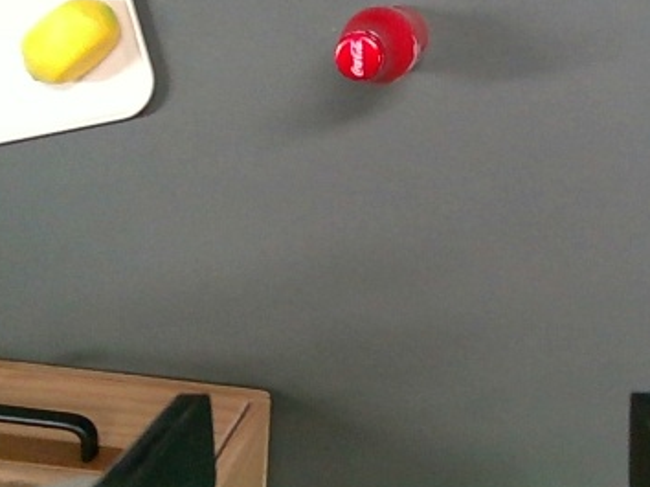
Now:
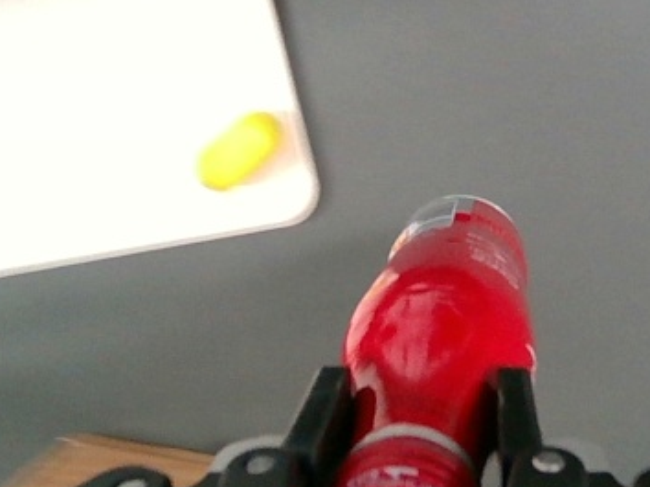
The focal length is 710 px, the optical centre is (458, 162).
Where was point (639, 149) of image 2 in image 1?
[477, 36]
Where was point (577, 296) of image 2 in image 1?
[422, 187]
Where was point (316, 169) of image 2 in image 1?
[152, 60]
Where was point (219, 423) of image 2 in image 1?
[66, 331]
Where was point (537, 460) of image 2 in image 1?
on the gripper
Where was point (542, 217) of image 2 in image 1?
[384, 107]
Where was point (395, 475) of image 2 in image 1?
moved
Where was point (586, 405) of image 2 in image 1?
[436, 298]
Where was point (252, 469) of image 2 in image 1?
on the gripper
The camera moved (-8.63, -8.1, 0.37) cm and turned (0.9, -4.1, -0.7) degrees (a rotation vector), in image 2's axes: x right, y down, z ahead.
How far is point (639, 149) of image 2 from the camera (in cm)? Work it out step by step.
Match in image 1: (477, 36)
Lens distortion: small
With the camera's turn undone = (477, 36) rotated by (-0.9, 4.1, 0.7) degrees = (529, 47)
Shift in x = 529 − 639 = -110 px
Pixels from centre = 529 − 458 = 71 px
Depth = (focal length × move right − pixels from centre × move ahead) ÷ shift = (710 × (-8.63) − 71 × 0.37) ÷ (-110) = (-6127.3 − 26.27) ÷ (-110) = -6153.57 ÷ (-110) = 55.9 cm
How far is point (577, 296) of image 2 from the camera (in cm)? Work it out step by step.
Match in image 1: (422, 187)
Lens distortion: small
With the camera's turn undone = (422, 187) rotated by (-0.9, 4.1, 0.7) degrees = (472, 198)
Shift in x = 472 − 577 = -105 px
Pixels from centre = 472 − 458 = 14 px
Depth = (focal length × move right − pixels from centre × move ahead) ÷ shift = (710 × (-8.63) − 14 × 0.37) ÷ (-105) = (-6127.3 − 5.18) ÷ (-105) = -6132.48 ÷ (-105) = 58.4 cm
